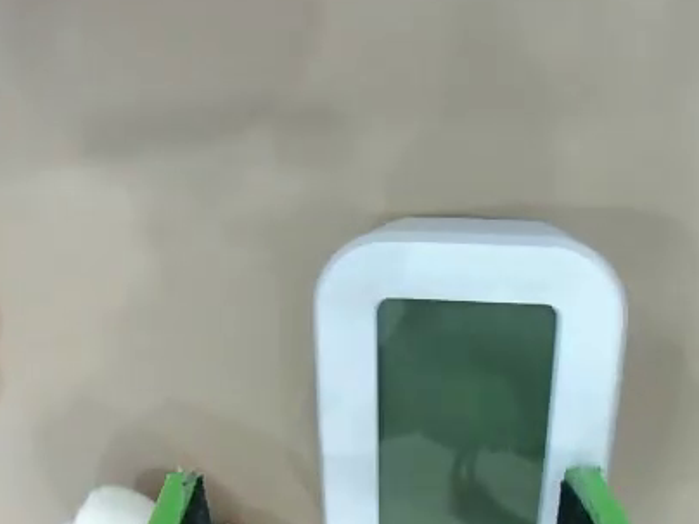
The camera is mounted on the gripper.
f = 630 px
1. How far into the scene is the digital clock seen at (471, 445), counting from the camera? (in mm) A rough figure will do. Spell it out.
one hundred forty millimetres
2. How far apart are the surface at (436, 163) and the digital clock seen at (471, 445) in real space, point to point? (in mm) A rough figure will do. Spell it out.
eighty millimetres
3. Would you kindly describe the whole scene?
A white device with rounded corners and a blank, dark greenish rectangular screen sits against a plain beige surface. Two green-tipped gripper fingers reach in from the bottom edge, one of them overlapping the device's right side. Part of a white rounded object is visible near the bottom left, and the picture is slightly blurry.
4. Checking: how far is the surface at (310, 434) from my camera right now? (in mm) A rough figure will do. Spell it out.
two hundred millimetres
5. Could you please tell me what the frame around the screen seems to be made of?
It seems to be made of smooth plastic.
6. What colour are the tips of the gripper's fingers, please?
Bright green
